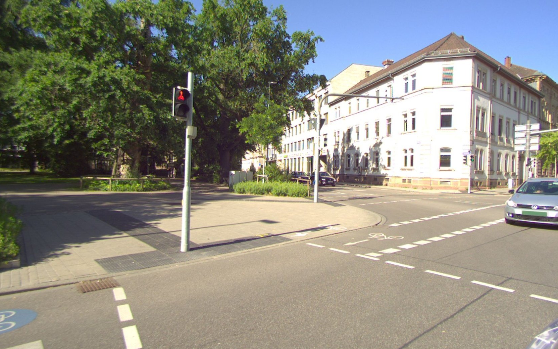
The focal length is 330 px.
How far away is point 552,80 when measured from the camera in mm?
47357

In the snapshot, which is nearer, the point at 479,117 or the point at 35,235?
the point at 35,235

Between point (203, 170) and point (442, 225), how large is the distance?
48238mm

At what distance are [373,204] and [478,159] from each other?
74.1 ft

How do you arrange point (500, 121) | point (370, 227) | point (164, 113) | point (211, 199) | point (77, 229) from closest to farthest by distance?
point (77, 229), point (370, 227), point (211, 199), point (164, 113), point (500, 121)

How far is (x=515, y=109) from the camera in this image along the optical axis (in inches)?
1509

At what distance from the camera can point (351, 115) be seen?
47466 millimetres

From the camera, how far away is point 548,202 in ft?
31.5

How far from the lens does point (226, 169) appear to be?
34171 millimetres

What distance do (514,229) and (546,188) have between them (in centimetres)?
358

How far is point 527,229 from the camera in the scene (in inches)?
364

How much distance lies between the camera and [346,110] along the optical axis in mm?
48781

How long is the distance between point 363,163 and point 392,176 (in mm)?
7018

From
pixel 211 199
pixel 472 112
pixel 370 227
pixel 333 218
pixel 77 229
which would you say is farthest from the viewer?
pixel 472 112

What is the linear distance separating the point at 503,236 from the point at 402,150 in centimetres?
2858

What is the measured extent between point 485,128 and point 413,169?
296 inches

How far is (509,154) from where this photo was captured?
3713 cm

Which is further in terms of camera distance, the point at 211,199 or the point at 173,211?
the point at 211,199

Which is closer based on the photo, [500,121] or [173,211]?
[173,211]

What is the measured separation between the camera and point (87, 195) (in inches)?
605

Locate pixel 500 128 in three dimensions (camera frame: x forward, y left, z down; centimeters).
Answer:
(3547, -2362, -466)

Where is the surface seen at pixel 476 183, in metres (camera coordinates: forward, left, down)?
(31.08, -18.37, 0.84)

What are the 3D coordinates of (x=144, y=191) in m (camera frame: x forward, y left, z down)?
(18.56, 7.49, 0.90)
